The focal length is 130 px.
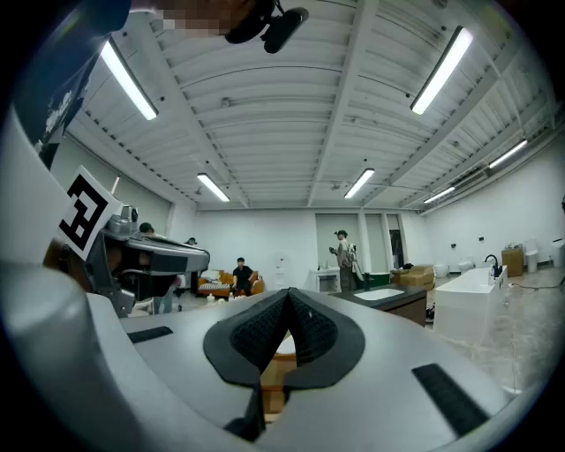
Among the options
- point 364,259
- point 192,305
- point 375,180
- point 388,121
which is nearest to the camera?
point 388,121

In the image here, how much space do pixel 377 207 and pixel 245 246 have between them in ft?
14.540

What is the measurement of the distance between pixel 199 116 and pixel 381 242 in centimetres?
542.6

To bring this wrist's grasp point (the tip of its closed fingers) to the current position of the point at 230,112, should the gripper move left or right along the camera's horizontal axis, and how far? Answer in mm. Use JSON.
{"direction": "left", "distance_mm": 743}

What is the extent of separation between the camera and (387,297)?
82.7 cm

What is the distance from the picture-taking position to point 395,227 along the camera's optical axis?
4072mm

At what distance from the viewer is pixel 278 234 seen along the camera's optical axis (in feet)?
12.778

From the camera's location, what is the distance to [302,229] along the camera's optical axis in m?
3.944

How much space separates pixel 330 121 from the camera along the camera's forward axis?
145.0cm

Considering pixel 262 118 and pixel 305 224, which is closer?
pixel 262 118

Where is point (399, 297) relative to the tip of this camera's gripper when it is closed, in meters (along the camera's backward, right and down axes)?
(-0.654, 0.834, 0.501)

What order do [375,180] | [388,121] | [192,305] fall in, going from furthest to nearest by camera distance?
[375,180]
[192,305]
[388,121]

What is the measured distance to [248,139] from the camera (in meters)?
1.792

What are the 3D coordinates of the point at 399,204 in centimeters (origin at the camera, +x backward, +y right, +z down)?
(-387.2, 383.3, -70.7)

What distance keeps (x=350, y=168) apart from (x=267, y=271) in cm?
331.9

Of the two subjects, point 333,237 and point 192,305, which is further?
point 333,237

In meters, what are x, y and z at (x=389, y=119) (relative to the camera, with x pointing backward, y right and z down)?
(-1.301, 1.393, -1.464)

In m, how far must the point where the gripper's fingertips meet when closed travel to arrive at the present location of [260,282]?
3.695

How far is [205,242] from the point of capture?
378.2 centimetres

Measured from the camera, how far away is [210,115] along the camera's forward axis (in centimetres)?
130.1

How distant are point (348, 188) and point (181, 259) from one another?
364.9 cm

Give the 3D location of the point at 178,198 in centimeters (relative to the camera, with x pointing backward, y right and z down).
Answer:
(-312.1, -315.6, -75.2)

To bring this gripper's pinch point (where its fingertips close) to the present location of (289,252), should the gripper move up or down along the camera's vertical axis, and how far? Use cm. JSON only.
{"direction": "down", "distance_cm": 73.5}

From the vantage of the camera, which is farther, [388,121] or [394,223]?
[394,223]

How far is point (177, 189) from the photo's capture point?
2999mm

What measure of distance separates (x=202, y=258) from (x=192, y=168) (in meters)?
3.091

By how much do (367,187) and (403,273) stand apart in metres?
2.569
